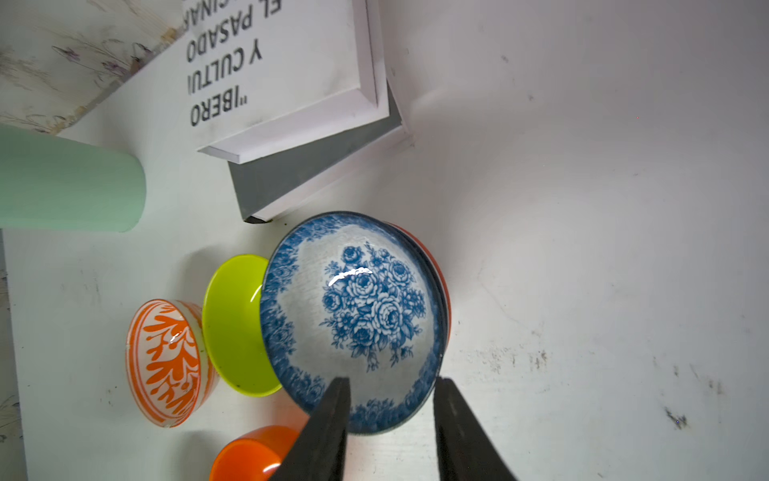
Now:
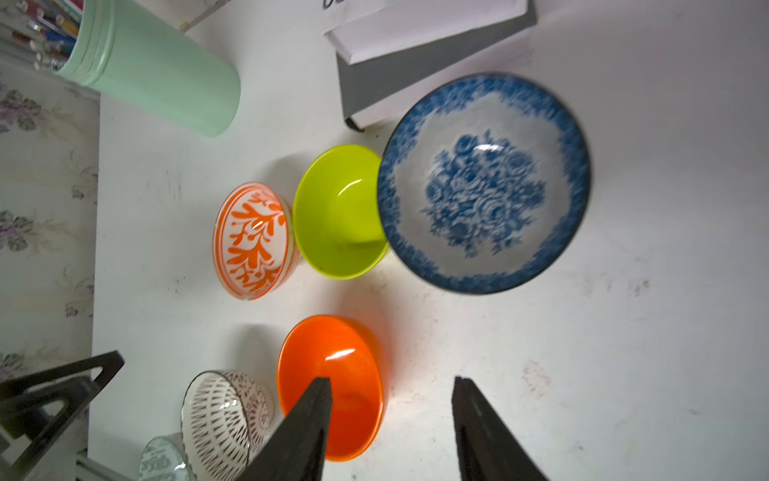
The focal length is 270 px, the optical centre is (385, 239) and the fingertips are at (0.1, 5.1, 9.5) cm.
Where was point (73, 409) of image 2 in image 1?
out of view
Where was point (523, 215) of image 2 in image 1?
[413, 322]
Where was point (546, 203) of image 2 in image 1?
[426, 314]
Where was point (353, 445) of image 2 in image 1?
out of view
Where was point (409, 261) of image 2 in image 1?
[303, 399]
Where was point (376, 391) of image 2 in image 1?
out of view
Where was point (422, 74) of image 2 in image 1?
[308, 175]
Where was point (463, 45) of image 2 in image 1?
[340, 147]
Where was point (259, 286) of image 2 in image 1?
[185, 403]
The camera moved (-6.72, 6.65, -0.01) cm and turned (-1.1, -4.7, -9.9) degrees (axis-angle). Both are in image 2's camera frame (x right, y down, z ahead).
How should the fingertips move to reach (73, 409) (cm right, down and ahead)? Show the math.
Match in image 1: out of view, so can't triangulate
Depth by eye ≈ 17.5 cm
Right of the camera ≈ -20.3 cm
Down from the camera ≈ 10.3 cm
From the fingertips = (right, down, depth) - fingertips = (-20.3, 10.3, 17.5) - (0.1, 5.1, 9.5) = (-20.4, 5.2, 8.0) cm
Between the fingers? no
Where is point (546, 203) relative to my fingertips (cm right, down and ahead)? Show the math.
Match in image 1: (426, 314)
Lens distortion: small
Without the rotation = (426, 314) rotated by (1.1, 4.7, 9.9) degrees = (435, 317)
Parallax in y = 317 - 203 = 114 px
Pixels from centre = 317 - 239 = 78 px
Depth = (focal length · move down - pixels from centre · move ahead) / parallax = (270 · 6.65 - 78 · (-0.01)) / 114 = (1795.5 - (-0.78)) / 114 = 1796.28 / 114 = 15.8 cm
Right of the camera = (x - centre x) · depth / focal length = (546 - 385) · 15.8 / 270 = 9.4 cm
Down from the camera = (y - centre y) · depth / focal length = (203 - 239) · 15.8 / 270 = -2.1 cm
From the fingertips = (right, down, depth) - fingertips = (9.4, -2.1, 15.8) - (0.1, 5.1, 9.5) = (9.3, -7.2, 6.3) cm
Between the fingers? no
